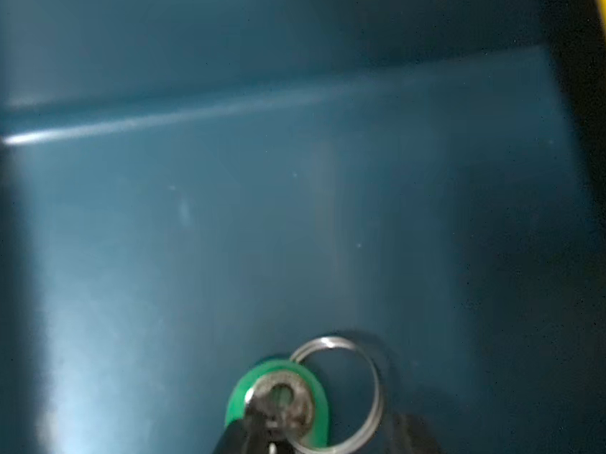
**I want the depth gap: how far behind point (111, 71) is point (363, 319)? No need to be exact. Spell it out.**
three centimetres

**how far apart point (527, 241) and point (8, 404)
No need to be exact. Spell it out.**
twelve centimetres

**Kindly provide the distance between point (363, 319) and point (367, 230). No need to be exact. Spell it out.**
two centimetres

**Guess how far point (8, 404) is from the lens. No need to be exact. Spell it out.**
ten centimetres

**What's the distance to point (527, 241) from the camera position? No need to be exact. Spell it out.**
twelve centimetres

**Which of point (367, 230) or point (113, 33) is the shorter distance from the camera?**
point (113, 33)

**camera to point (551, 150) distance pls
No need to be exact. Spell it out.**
twelve centimetres

